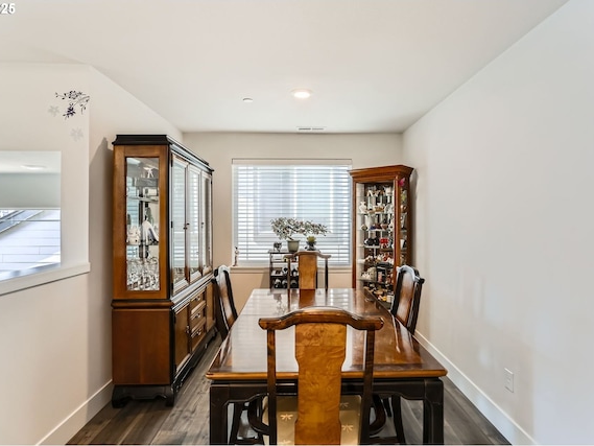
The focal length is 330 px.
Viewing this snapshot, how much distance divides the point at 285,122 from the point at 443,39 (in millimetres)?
2123

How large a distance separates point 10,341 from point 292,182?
3338 millimetres

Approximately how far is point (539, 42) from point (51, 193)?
4.92m

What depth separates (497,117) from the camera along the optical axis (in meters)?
2.29

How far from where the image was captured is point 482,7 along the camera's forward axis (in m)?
1.73

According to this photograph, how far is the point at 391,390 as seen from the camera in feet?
4.66

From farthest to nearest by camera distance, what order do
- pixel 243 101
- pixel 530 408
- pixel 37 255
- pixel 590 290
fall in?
pixel 37 255 > pixel 243 101 > pixel 530 408 > pixel 590 290

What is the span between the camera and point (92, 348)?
96.8 inches

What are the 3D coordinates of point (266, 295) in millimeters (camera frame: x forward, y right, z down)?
(2857, -259, 621)

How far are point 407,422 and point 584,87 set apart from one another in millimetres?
2286

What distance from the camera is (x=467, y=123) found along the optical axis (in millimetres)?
2708

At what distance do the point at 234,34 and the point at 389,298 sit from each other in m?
3.25

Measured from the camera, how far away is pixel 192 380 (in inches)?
117

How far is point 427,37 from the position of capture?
2014 mm

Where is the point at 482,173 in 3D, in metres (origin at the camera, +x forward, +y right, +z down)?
(2.46, 1.40, -0.37)

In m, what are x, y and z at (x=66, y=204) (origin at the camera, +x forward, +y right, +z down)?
(2.37, -1.63, -0.13)

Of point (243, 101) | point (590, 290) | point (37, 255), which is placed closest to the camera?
point (590, 290)

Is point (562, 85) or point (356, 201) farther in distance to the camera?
point (356, 201)

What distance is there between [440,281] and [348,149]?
2122 millimetres

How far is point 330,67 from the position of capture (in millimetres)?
2436

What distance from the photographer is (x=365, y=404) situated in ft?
4.30

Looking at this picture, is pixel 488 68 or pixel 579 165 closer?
pixel 579 165

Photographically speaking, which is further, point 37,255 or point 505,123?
point 37,255
